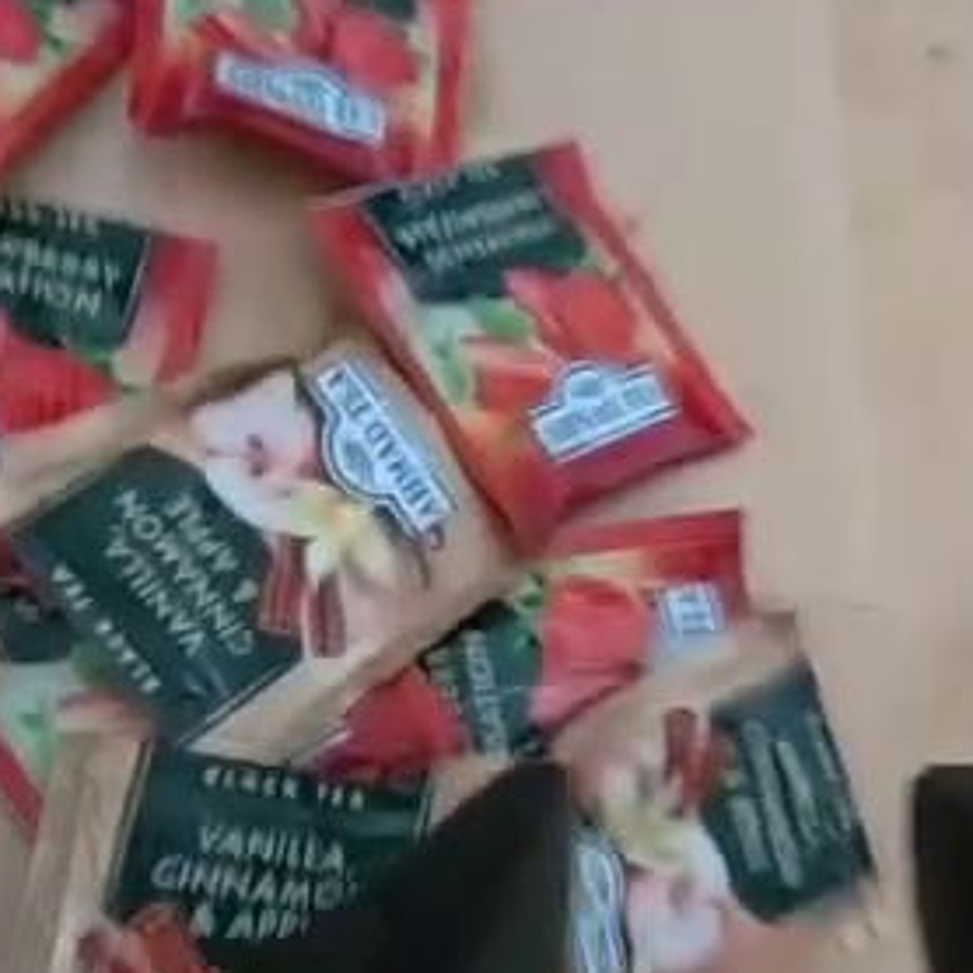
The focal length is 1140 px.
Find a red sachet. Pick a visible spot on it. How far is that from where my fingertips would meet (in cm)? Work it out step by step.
Where the fingertips would meet: at (741, 782), depth ≈ 10.9 cm
Red sachet: at (295, 47), depth ≈ 22.1 cm
Ahead = object depth − fingertip depth = 22.1 − 10.9 = 11.2 cm
Right of the fingertips ≈ -7.7 cm
Down from the fingertips ≈ -12.5 cm
Total distance = √(ahead² + right² + down²) = √(11.2² + (-7.7)² + (-12.5)²) = 18.5 cm
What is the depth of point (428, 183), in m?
0.22
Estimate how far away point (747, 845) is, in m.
0.21
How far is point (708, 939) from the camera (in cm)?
20.3
